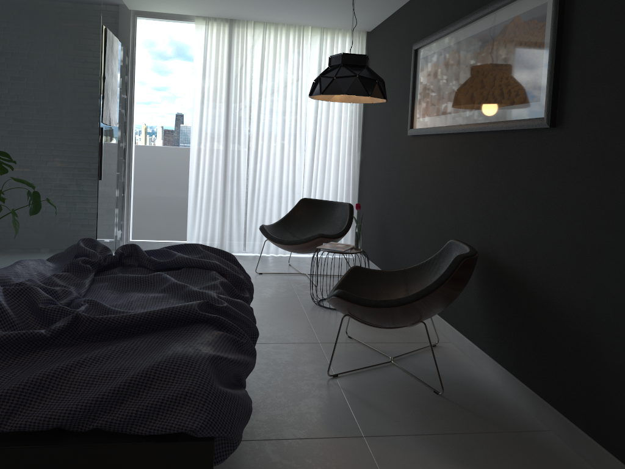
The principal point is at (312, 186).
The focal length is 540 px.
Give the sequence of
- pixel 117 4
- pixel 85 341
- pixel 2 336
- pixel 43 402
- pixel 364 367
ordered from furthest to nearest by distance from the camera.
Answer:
1. pixel 117 4
2. pixel 364 367
3. pixel 85 341
4. pixel 2 336
5. pixel 43 402

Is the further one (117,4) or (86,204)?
(117,4)

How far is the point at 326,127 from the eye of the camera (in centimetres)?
585

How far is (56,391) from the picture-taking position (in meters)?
1.55

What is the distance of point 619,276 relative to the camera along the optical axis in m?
2.02

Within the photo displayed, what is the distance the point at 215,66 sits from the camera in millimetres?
5637

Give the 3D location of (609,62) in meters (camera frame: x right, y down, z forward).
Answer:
(1.17, -0.49, 2.12)

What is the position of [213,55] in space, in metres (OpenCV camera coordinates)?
(-1.05, -1.38, 5.69)

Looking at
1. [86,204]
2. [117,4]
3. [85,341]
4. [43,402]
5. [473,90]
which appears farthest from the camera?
[117,4]

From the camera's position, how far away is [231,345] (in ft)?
6.29

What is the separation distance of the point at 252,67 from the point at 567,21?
12.5 feet

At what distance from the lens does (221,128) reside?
5726 mm

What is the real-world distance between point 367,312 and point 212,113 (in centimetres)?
352

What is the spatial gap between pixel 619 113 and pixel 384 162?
304 cm

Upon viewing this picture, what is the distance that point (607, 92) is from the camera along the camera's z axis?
2125 mm

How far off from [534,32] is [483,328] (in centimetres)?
161

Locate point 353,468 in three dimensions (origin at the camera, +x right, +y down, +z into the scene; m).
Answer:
(0.15, 1.05, 2.01)

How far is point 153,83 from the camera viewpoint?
5694 mm

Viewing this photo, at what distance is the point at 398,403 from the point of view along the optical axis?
100 inches

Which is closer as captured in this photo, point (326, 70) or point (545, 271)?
point (545, 271)

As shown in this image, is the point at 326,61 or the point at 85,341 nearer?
the point at 85,341

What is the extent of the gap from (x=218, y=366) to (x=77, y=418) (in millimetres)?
426

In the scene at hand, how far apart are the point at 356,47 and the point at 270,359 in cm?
383
